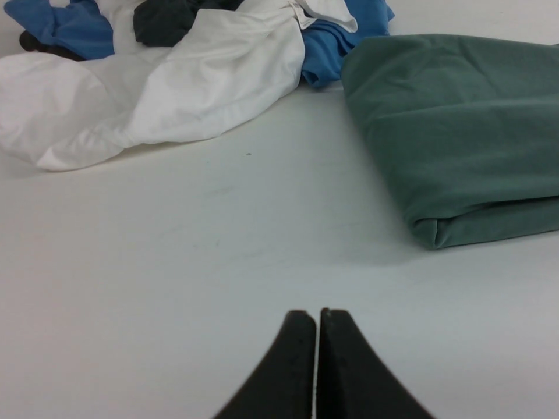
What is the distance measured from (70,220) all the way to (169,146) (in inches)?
4.06

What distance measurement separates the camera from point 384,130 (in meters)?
0.359

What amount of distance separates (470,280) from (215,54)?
29.5 cm

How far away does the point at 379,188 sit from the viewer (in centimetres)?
37.6

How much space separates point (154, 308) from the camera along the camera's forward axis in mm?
314

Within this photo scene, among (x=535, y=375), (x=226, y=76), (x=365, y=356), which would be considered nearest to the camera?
(x=365, y=356)

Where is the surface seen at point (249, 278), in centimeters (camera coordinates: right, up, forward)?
(-1.8, -4.2, 32.4)

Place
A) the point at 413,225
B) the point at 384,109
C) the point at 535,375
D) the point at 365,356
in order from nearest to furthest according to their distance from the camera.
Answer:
1. the point at 365,356
2. the point at 535,375
3. the point at 413,225
4. the point at 384,109

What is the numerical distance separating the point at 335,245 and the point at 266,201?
0.068m

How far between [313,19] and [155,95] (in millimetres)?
179

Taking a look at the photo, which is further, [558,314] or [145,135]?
[145,135]

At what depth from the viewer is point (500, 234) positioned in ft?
1.040

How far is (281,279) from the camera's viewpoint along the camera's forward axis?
0.320 metres

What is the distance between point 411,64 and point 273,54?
13.3cm

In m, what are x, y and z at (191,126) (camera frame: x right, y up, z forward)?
(-0.073, 0.069, 0.440)

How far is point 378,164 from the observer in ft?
1.175

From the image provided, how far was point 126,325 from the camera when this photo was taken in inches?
12.06

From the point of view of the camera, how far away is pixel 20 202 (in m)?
0.400

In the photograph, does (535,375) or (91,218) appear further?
(91,218)

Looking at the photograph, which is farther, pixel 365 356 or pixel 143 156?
pixel 143 156

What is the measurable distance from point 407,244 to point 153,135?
221mm

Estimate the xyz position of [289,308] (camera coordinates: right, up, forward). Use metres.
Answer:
(0.006, -0.057, 0.303)

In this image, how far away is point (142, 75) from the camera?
1.579 feet
